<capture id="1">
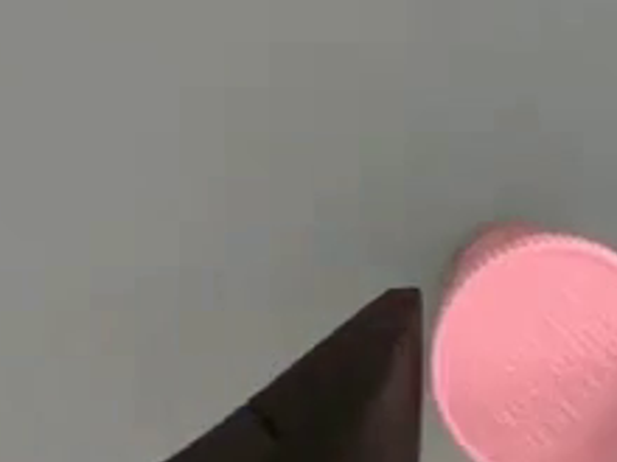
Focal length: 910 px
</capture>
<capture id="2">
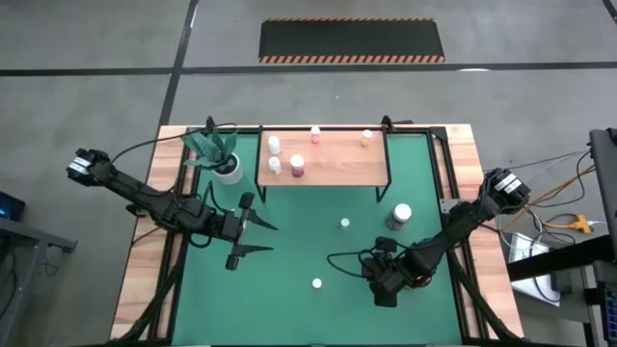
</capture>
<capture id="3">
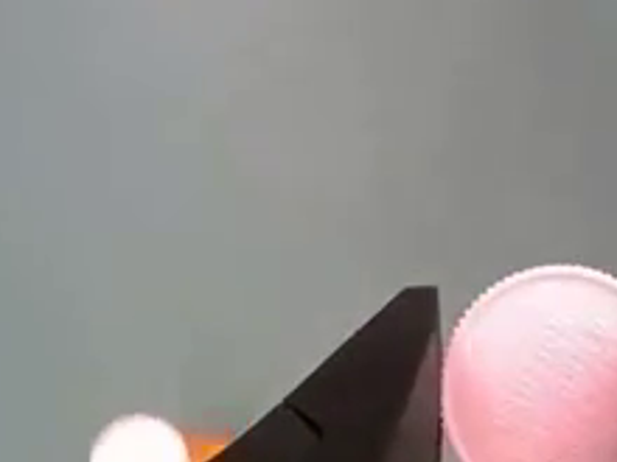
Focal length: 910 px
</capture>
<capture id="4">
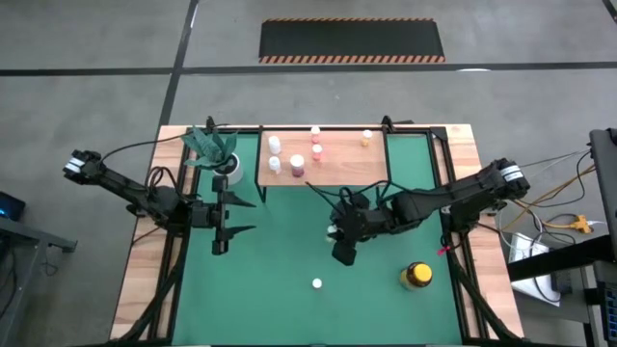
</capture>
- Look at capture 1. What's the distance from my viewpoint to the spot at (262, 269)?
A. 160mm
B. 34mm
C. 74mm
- A
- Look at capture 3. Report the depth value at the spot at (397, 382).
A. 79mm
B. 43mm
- A
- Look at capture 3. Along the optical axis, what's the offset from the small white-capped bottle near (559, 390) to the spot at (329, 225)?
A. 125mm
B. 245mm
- B
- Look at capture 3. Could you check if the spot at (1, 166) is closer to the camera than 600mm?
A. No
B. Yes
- B
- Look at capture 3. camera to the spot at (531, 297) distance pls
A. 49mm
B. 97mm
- B
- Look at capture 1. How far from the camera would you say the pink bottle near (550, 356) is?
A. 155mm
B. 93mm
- B
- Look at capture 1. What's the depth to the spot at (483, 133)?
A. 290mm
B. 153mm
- B
